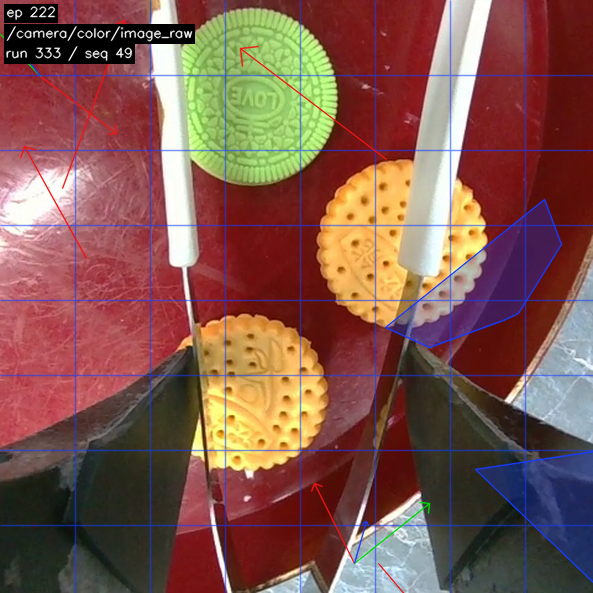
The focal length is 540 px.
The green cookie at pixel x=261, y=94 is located 71 millimetres from the end effector's fingertips.
